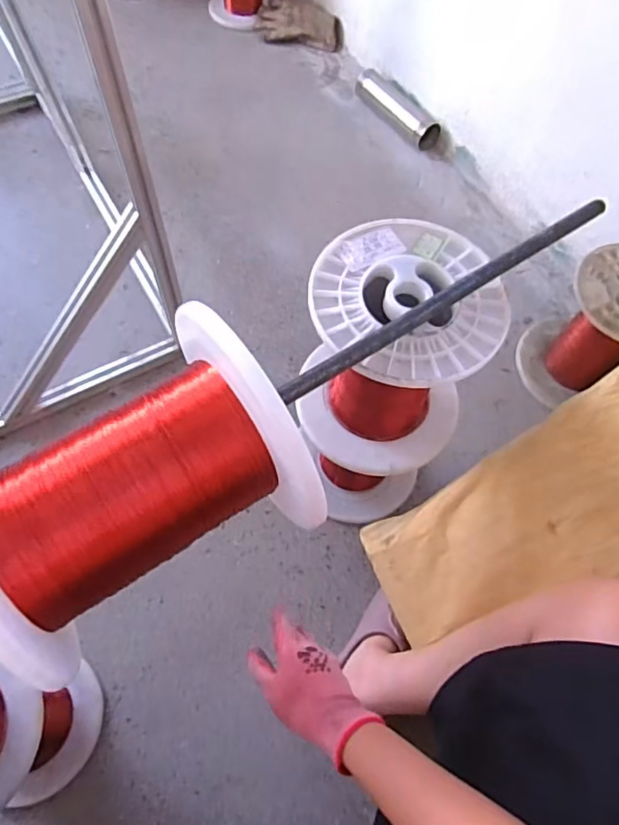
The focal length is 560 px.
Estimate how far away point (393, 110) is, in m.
1.30
